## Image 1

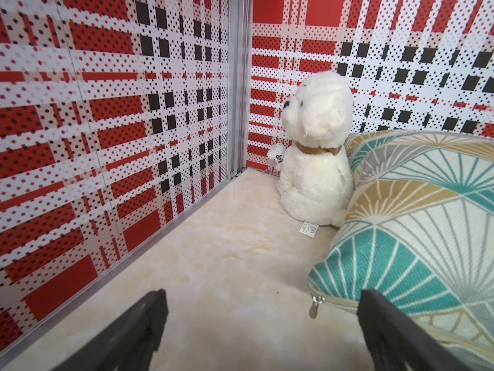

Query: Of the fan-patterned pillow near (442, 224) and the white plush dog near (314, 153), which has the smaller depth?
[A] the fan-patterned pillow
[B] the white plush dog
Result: [A]
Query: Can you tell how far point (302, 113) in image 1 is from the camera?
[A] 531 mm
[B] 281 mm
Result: [B]
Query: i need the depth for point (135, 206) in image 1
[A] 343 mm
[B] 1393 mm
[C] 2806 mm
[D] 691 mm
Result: [A]
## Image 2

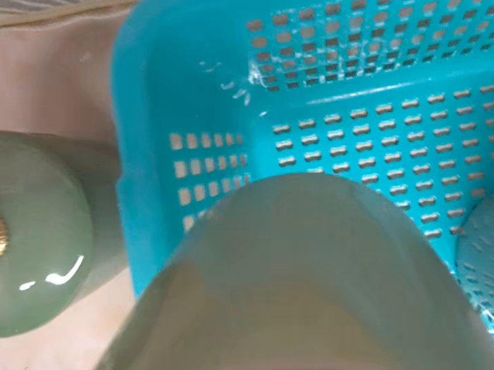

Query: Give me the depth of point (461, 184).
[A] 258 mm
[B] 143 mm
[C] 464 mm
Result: [A]
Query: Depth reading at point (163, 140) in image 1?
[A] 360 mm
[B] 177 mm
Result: [A]
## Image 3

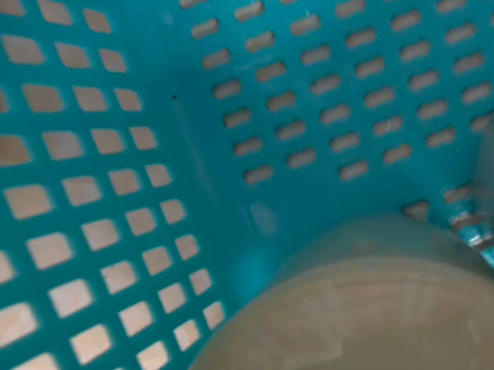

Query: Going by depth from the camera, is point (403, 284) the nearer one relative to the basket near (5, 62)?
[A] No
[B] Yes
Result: [B]
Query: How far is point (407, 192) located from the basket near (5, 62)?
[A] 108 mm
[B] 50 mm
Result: [A]
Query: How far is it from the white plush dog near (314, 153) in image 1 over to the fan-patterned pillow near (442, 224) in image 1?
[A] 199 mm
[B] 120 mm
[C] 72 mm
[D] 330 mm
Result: [A]
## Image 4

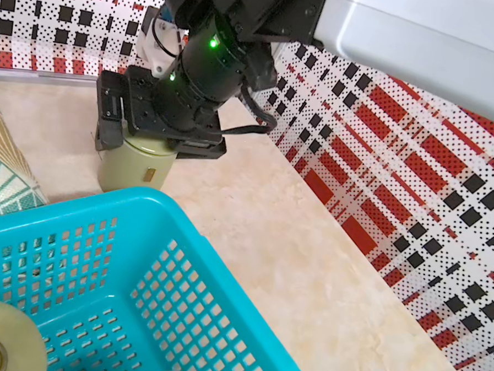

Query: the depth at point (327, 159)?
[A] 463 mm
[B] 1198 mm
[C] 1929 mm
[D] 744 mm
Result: [D]
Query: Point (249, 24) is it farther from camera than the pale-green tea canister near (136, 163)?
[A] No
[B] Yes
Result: [A]
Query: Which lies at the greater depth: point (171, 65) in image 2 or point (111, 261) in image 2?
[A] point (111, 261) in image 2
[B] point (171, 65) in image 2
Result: [A]
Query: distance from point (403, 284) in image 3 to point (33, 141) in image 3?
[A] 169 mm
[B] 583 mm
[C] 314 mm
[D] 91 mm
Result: [D]
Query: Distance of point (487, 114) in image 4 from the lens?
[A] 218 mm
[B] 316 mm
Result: [A]
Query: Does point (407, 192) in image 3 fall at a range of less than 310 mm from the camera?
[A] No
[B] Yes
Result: [B]
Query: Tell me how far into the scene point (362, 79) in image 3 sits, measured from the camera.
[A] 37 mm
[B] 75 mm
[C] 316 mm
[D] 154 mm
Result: [D]
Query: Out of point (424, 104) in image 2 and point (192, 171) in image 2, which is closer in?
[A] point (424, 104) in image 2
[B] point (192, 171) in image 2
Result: [B]
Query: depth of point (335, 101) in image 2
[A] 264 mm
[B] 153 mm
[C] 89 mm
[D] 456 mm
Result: [A]
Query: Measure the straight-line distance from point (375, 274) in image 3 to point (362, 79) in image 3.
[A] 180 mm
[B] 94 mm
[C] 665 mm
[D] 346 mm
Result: [B]
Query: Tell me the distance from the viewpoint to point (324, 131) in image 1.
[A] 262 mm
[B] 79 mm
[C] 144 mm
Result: [A]
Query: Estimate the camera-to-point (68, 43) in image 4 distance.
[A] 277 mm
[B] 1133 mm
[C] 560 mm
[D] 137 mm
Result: [C]
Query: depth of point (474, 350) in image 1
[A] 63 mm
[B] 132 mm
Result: [B]
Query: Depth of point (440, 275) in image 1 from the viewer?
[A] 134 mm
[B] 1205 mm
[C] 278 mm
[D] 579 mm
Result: [A]
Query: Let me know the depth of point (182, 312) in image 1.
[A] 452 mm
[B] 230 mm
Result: [B]
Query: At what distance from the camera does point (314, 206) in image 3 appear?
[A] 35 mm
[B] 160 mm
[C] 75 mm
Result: [B]
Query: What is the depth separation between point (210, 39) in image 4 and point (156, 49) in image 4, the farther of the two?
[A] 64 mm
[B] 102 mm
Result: [B]
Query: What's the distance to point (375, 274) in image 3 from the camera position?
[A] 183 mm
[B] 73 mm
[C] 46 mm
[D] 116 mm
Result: [B]
